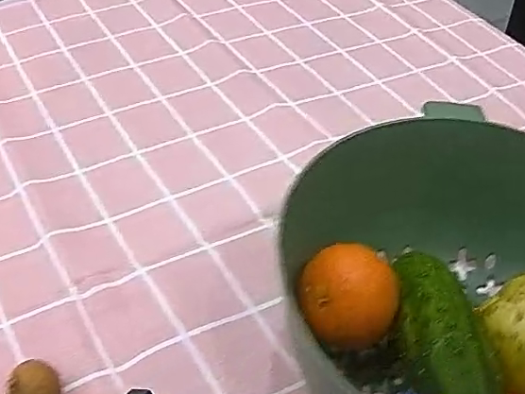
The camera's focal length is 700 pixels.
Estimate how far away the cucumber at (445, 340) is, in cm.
28.5
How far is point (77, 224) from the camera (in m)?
0.38
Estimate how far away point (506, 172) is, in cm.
35.9
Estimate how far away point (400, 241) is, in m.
0.38
